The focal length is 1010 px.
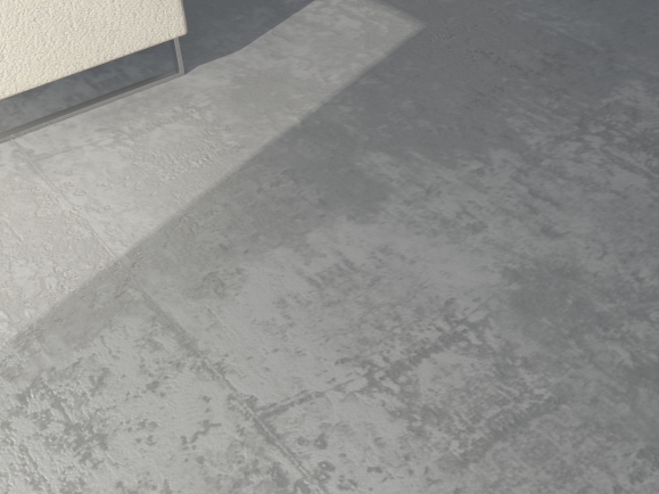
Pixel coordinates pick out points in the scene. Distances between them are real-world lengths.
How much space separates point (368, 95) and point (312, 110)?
0.18 meters

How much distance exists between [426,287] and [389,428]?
41 centimetres

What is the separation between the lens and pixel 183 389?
2.04 meters

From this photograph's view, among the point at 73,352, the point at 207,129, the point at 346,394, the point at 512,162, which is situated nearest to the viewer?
the point at 346,394

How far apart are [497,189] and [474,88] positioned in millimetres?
512

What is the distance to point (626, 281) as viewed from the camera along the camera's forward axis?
2194mm

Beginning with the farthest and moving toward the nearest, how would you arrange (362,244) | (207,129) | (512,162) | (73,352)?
1. (207,129)
2. (512,162)
3. (362,244)
4. (73,352)

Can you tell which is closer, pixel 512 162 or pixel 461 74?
pixel 512 162

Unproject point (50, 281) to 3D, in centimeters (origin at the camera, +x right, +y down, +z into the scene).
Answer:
(-65, 8, 235)

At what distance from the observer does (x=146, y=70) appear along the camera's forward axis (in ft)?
10.3

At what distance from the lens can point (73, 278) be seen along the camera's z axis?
2.35 metres

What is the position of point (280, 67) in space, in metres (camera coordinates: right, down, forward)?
(-0.15, -0.55, 3.09)

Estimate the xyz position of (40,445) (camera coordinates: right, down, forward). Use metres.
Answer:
(-0.56, 0.38, 1.96)

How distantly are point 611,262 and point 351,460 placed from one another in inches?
31.1

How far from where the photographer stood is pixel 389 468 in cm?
185

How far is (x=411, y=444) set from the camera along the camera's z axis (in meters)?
1.89

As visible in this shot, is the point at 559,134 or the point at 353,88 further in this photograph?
the point at 353,88

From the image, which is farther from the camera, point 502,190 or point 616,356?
point 502,190

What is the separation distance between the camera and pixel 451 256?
90.9 inches

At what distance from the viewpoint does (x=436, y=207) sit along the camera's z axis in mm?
2461

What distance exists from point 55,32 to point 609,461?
183 centimetres

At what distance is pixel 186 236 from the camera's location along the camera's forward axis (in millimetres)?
2448

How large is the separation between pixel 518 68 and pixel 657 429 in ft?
4.61
